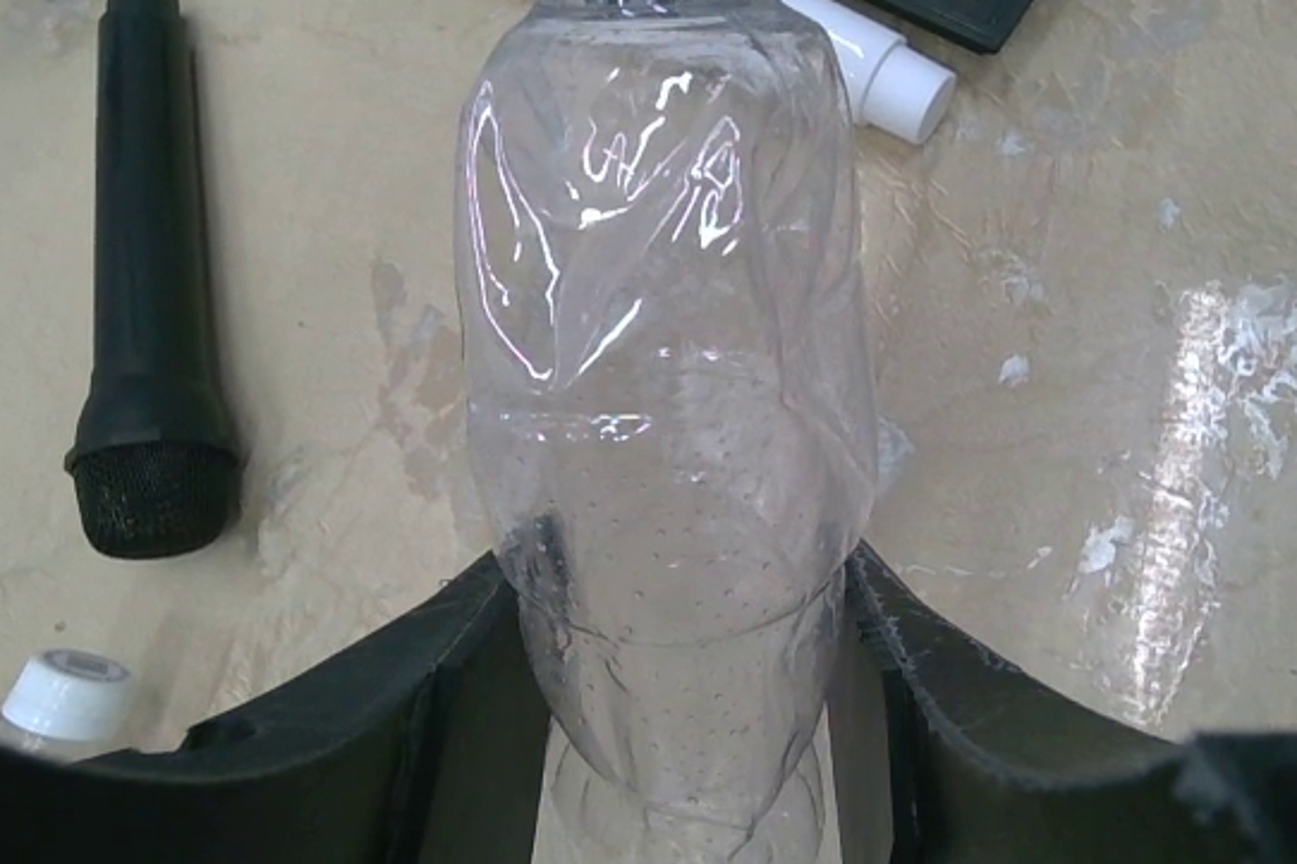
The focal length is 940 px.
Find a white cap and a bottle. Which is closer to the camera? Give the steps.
White cap: pixel (68, 695), depth ≈ 27.2 cm
Bottle: pixel (668, 374), depth ≈ 8.8 cm
Depths: 8.8 < 27.2
Closer: bottle
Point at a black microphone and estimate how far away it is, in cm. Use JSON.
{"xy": [154, 463], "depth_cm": 29.5}
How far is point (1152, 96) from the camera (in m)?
0.302
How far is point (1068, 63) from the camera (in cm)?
31.0
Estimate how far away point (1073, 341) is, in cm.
28.9
